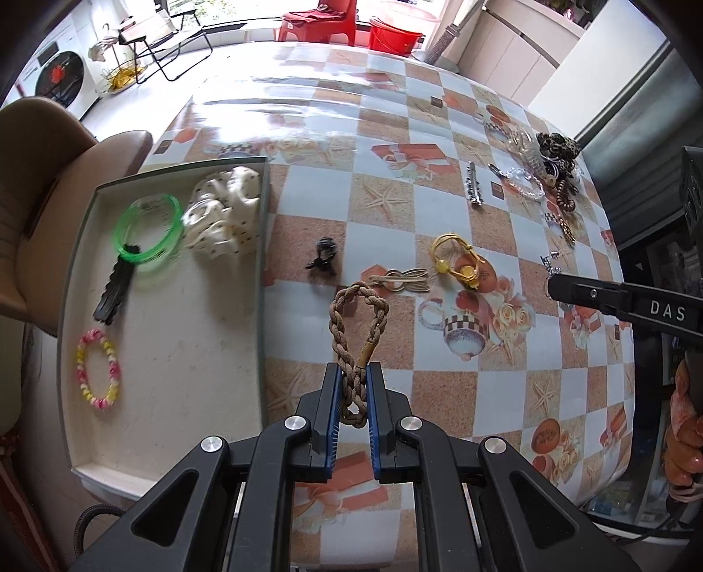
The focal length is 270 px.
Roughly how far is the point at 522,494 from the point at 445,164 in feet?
1.090

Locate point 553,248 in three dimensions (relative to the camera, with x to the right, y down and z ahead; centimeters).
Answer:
(27.0, -7.1, 29.1)

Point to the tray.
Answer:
(263, 264)

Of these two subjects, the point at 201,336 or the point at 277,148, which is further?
the point at 277,148

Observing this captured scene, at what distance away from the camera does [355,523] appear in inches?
6.74

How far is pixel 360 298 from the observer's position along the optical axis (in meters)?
0.228

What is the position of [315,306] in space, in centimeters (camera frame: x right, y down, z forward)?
(-3.2, 0.4, 22.0)

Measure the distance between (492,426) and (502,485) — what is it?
0.202 meters

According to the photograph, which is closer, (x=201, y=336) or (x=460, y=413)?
(x=201, y=336)

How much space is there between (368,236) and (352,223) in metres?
0.020

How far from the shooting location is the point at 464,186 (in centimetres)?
28.6

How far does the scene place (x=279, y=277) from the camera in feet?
0.725

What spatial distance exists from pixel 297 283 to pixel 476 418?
0.202 m

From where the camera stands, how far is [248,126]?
0.261m

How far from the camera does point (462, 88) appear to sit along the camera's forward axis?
0.351 metres

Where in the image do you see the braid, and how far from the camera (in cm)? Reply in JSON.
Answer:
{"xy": [356, 330], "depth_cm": 22.0}

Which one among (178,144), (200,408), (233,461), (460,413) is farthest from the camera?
(178,144)

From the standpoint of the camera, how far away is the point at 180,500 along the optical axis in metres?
0.049

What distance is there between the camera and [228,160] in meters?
0.206
